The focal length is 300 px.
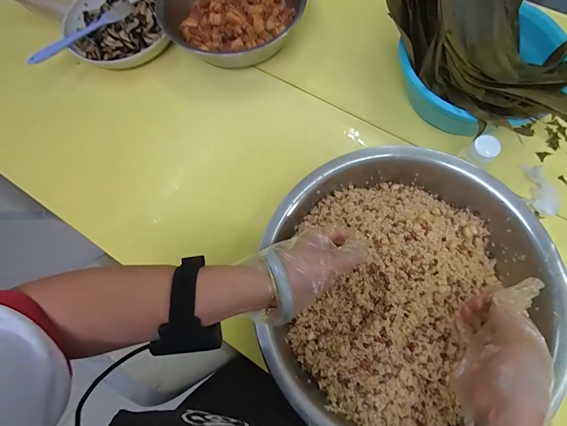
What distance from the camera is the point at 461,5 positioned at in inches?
19.82

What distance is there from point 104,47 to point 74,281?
71.3 cm

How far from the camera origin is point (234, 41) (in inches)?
26.72

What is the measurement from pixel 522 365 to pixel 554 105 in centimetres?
40.9

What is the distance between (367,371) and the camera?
0.38m

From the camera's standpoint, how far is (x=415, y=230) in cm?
41.0

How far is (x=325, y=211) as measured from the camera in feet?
1.51

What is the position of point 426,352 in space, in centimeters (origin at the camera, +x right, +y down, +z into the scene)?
(18.7, 18.0, 39.2)

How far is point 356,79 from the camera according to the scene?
0.70m

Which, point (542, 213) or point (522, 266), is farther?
point (542, 213)

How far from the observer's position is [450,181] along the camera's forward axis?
511mm

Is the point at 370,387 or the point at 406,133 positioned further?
the point at 406,133

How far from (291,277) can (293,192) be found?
19.7 centimetres

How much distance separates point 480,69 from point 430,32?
0.13 metres

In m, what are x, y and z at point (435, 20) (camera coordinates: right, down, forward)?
(0.258, -0.326, 0.480)

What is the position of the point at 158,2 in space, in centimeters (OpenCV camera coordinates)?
(-28.7, -48.8, 69.9)

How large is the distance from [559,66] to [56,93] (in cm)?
124.9

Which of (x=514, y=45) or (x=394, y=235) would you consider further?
(x=514, y=45)

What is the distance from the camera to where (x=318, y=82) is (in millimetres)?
704

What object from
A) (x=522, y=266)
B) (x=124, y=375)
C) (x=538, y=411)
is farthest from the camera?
(x=124, y=375)

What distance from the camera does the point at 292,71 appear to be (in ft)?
2.30

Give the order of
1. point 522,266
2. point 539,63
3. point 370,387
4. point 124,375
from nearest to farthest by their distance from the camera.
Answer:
point 370,387
point 522,266
point 124,375
point 539,63

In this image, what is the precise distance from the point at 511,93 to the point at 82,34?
3.162 feet
